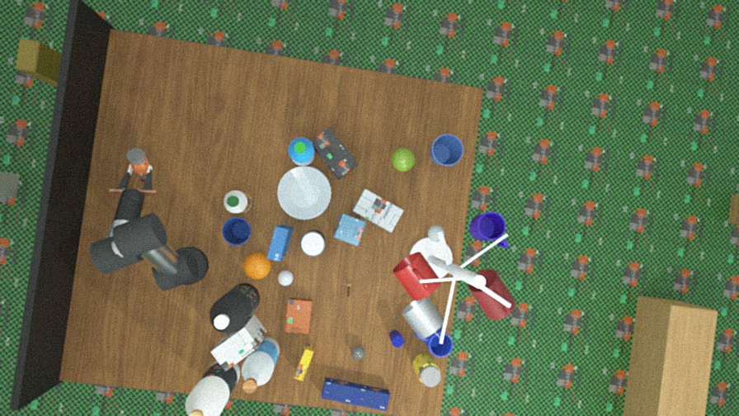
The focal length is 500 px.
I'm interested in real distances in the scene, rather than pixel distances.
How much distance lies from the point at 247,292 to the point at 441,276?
55.5cm

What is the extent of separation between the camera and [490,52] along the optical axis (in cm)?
239.6

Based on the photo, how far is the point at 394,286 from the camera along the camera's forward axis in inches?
57.74

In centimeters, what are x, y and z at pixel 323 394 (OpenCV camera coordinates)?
(-13.0, 52.9, 140.7)

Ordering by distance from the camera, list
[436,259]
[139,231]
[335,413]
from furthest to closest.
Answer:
[335,413]
[436,259]
[139,231]

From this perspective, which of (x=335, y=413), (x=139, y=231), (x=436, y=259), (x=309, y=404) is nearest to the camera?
(x=139, y=231)

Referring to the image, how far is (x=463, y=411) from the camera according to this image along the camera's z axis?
237.4 centimetres

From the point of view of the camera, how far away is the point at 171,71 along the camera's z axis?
4.654ft

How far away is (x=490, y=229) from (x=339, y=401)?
0.647m

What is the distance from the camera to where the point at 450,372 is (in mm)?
2370

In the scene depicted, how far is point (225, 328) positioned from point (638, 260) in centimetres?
210.4

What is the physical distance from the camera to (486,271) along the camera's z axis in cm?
120.0

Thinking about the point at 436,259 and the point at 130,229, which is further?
the point at 436,259

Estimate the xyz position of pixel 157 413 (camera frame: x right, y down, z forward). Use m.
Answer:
(-0.961, 0.931, 2.259)

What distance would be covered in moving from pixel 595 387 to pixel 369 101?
1889 millimetres

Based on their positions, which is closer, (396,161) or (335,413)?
(396,161)

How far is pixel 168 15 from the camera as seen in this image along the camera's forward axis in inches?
89.54

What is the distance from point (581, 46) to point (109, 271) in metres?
2.282

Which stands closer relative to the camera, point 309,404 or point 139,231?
point 139,231

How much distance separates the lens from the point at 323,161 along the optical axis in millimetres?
1444

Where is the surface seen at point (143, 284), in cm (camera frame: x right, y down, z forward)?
(-63.9, 21.6, 140.9)

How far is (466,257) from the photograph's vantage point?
2380 mm

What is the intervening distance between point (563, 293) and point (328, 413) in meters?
1.262
